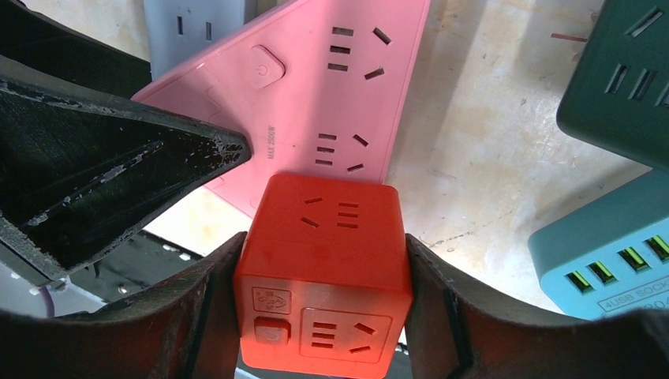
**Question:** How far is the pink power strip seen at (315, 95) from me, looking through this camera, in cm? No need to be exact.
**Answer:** around 13 cm

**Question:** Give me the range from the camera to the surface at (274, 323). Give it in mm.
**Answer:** around 116 mm

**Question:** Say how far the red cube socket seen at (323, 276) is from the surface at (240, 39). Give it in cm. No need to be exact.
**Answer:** around 9 cm

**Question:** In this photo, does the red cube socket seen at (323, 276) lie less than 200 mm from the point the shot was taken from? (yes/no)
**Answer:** yes

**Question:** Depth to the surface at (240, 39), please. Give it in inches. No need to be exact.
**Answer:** around 5 in

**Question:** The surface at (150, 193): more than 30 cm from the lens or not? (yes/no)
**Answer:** no

